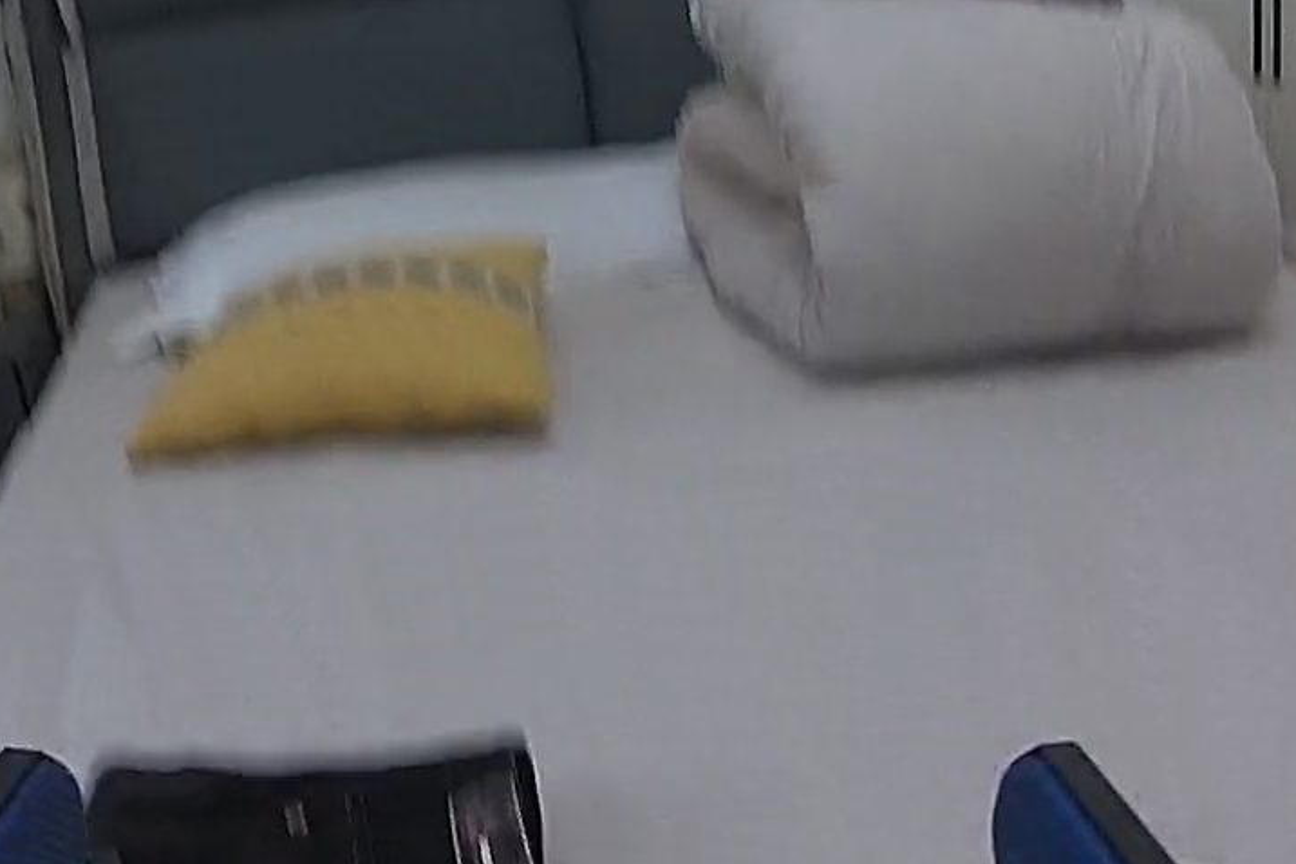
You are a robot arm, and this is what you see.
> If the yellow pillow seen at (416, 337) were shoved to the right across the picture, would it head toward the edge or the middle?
The middle.
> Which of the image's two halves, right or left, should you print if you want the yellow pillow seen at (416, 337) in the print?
Left.
